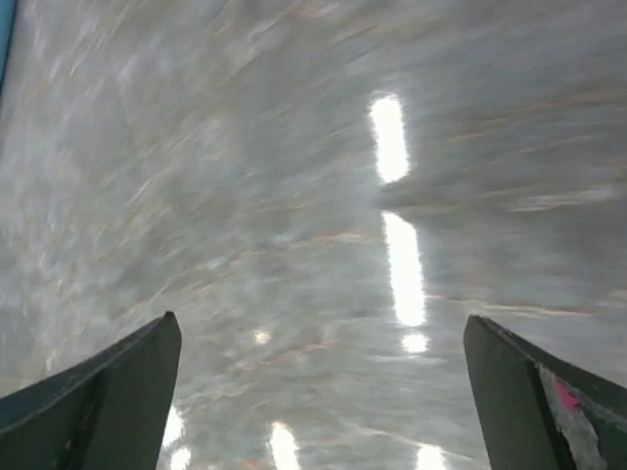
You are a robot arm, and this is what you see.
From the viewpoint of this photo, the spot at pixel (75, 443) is 88 mm away.
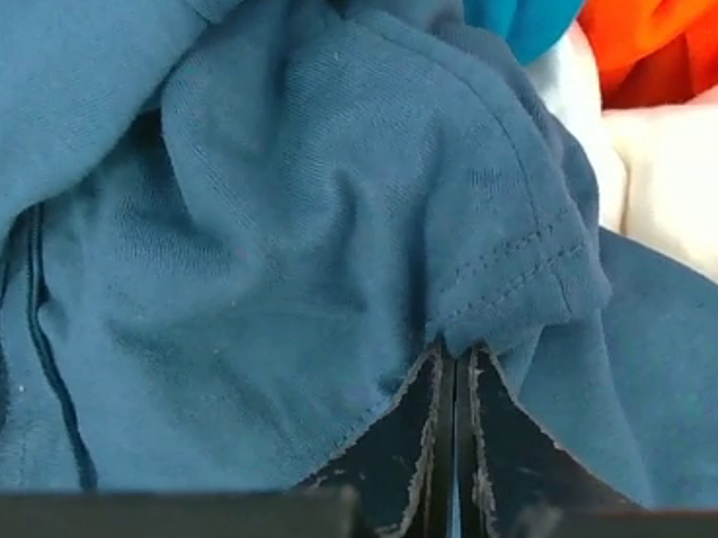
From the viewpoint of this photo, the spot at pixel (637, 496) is 150 mm away.
